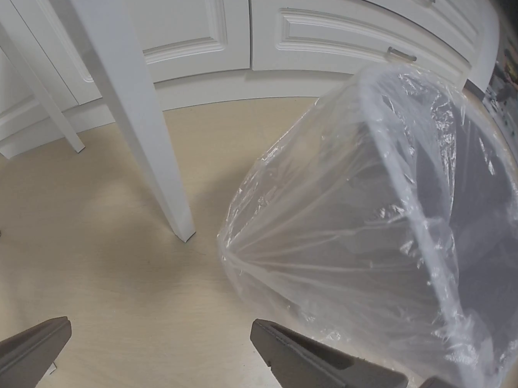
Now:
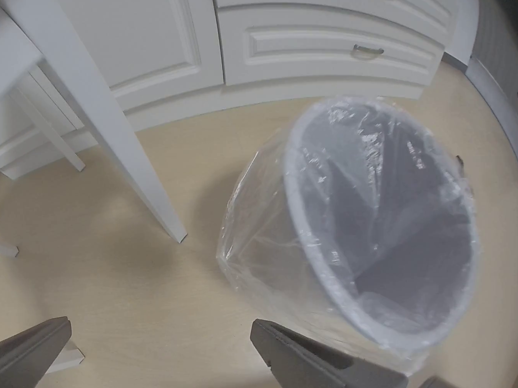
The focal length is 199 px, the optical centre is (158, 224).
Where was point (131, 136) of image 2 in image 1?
[136, 52]
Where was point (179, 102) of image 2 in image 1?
[198, 84]
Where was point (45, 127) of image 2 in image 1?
[43, 96]
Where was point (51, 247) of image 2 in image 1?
[34, 233]
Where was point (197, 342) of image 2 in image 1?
[195, 368]
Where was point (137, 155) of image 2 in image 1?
[141, 87]
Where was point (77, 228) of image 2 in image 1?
[66, 215]
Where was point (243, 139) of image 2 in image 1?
[267, 131]
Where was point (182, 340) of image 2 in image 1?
[176, 364]
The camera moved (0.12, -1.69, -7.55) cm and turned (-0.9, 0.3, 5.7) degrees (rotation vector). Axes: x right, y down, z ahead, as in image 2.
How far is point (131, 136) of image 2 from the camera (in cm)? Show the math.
Match in image 1: (136, 52)
Lens distortion: too large to triangulate
Depth by eye ≈ 15.9 cm
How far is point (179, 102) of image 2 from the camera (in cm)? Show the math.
Match in image 1: (198, 84)
Lens distortion: too large to triangulate
Depth by eye ≈ 45.8 cm
